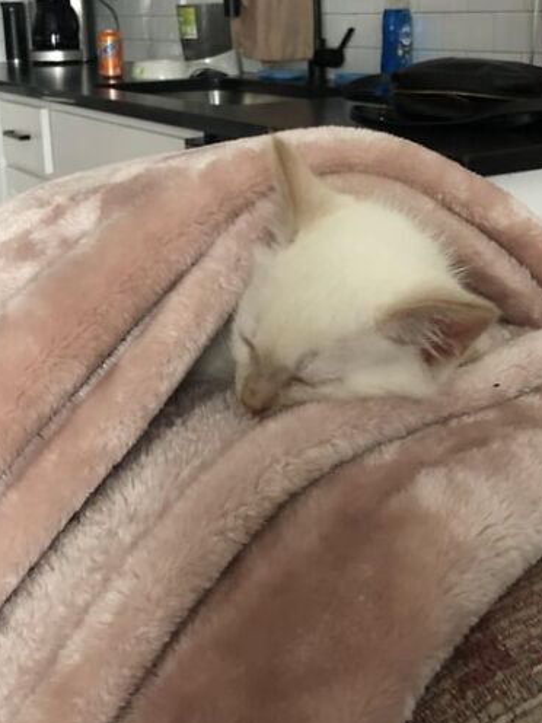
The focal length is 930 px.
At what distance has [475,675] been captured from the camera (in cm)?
50

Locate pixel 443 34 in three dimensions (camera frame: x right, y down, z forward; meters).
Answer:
(0.41, -0.77, 2.15)

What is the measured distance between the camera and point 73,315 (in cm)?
64

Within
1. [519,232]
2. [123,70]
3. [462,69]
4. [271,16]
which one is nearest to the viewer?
[519,232]

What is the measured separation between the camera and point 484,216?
721 millimetres

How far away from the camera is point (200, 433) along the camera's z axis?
66 cm

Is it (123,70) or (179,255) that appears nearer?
(179,255)

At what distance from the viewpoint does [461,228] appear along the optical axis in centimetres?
73

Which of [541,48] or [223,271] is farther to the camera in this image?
[541,48]

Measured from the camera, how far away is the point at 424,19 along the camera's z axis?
2.18 meters

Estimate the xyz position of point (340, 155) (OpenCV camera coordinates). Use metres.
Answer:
(0.06, -0.17, 0.76)

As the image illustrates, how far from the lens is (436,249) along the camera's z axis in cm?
75

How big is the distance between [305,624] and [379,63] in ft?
6.73

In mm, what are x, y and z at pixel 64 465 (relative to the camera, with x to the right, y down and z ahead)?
(-133, 67, 602)

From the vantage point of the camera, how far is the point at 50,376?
0.62m

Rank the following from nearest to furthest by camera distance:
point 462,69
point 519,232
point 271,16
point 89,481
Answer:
point 89,481 < point 519,232 < point 462,69 < point 271,16

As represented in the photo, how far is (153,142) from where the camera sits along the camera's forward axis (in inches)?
75.4

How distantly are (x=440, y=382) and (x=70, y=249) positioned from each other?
289 millimetres

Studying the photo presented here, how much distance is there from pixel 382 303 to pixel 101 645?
1.10 feet

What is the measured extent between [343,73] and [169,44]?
39.4 inches

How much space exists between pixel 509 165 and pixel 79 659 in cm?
93

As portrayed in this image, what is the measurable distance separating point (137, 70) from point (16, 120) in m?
0.41

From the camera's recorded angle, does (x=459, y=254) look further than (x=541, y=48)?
No
